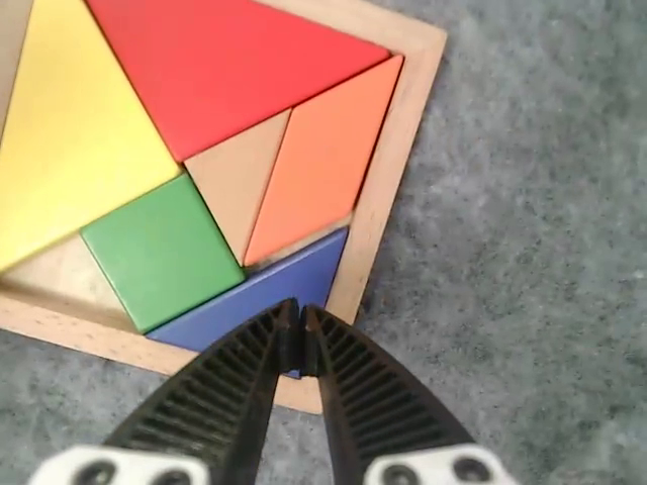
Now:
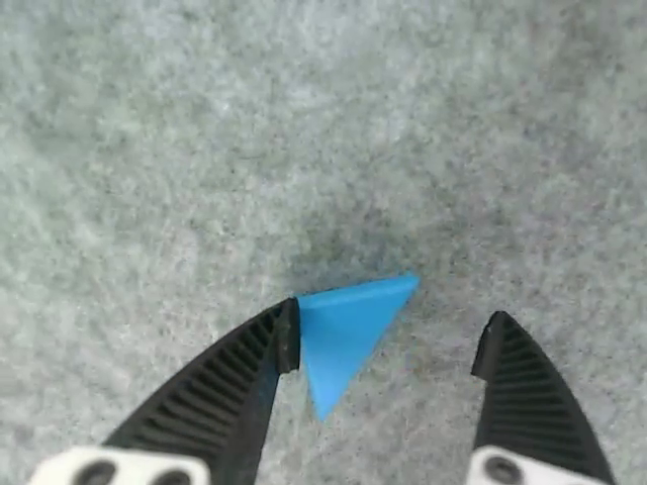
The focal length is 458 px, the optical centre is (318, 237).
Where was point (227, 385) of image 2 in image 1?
on the gripper
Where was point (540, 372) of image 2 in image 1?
on the gripper
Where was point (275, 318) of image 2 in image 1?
on the gripper
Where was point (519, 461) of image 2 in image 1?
on the gripper
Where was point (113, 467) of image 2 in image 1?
on the gripper
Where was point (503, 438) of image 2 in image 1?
on the gripper
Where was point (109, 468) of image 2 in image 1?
on the gripper
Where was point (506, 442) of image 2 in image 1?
on the gripper
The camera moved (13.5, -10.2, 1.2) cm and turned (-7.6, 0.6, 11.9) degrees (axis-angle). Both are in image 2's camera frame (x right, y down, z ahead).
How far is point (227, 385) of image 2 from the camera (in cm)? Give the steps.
In image 1: it moves with the camera, so can't triangulate
Depth ≈ 9.2 cm
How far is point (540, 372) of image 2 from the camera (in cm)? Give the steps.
In image 1: it moves with the camera, so can't triangulate
Depth ≈ 9.4 cm
